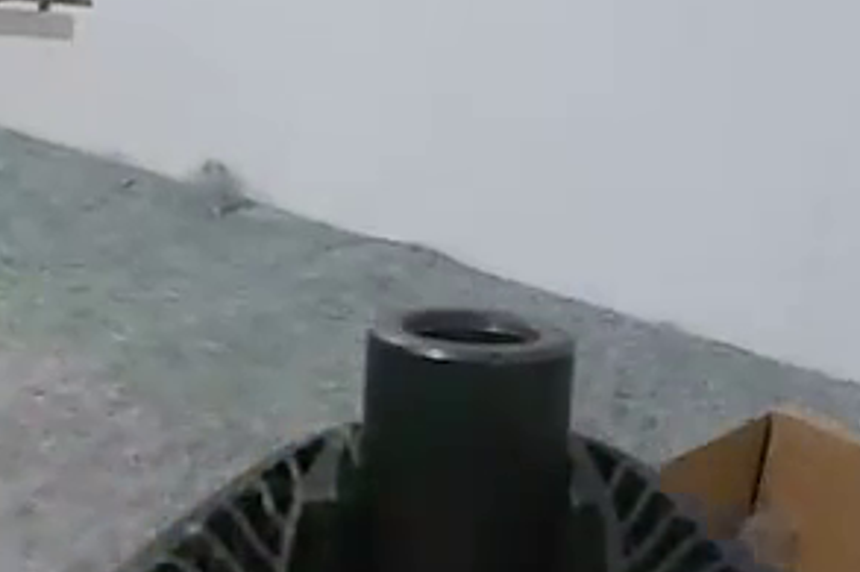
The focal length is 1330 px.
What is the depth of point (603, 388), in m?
0.460
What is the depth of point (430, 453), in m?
0.111
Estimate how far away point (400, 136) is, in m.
0.553
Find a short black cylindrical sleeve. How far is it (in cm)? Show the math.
Location: (456, 511)
Endpoints: (353, 529), (567, 529)
Size in the image = 567 - 353 = 214 px
Physical size ≈ 1.9 cm
Depth = focal length * physical size / size in the image = 1330 * 1.9 / 214 = 11.8 cm
